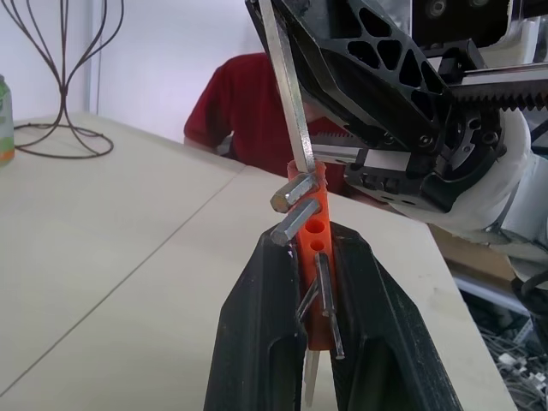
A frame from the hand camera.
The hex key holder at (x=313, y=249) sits 79 millimeters from the camera.
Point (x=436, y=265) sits 535 millimeters from the camera.
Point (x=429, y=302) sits 435 millimeters from the camera.
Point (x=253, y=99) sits 810 millimeters from the camera.
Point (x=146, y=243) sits 380 millimeters from the camera.
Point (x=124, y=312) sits 288 millimeters from the camera.
